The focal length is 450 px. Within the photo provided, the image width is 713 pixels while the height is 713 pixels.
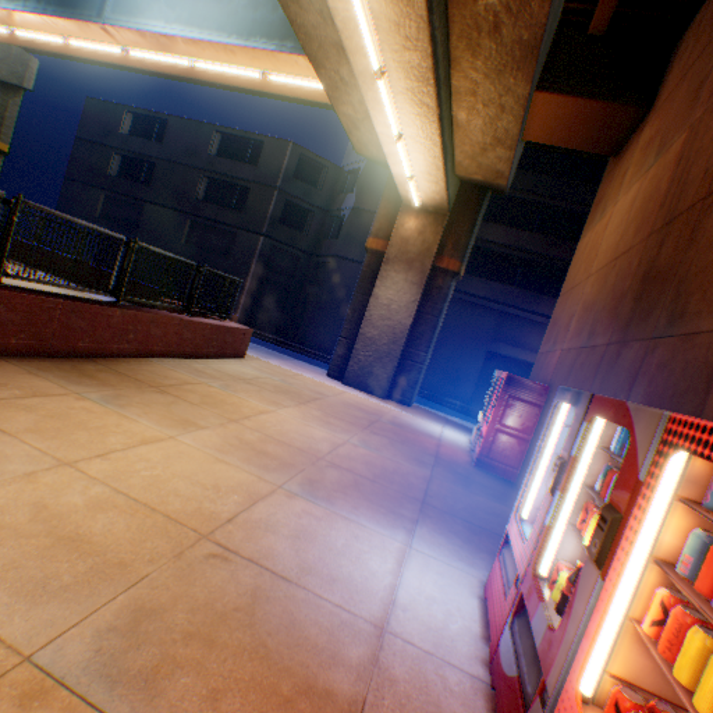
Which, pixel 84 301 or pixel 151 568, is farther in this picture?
pixel 84 301

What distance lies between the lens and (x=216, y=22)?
36.3ft

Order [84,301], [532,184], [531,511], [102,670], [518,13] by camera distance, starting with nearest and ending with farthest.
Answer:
[102,670]
[531,511]
[518,13]
[84,301]
[532,184]

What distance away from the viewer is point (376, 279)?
14.9 metres

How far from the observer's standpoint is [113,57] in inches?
541

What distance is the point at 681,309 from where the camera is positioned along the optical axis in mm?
4351

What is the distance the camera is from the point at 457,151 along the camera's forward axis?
1108cm

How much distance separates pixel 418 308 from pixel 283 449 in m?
9.33

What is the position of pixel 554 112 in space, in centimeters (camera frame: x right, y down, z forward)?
(423, -526, 981)

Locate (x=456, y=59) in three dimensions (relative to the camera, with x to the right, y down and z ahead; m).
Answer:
(1.68, -5.09, 7.70)

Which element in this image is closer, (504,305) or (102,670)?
(102,670)

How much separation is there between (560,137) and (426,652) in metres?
11.3

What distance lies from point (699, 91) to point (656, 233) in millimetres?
2140

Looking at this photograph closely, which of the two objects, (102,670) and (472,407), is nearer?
(102,670)

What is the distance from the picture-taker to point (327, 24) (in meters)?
7.76

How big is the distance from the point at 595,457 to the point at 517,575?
1074 mm

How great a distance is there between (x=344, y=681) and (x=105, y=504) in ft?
7.25

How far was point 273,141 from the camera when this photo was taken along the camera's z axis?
2760 centimetres

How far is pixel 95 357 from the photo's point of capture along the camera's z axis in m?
7.58

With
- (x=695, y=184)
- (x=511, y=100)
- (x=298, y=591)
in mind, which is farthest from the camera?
(x=511, y=100)

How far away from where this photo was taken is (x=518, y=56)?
7.19m

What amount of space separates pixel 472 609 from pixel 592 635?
2.16m

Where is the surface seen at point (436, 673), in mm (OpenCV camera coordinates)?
(507, 2043, 2924)
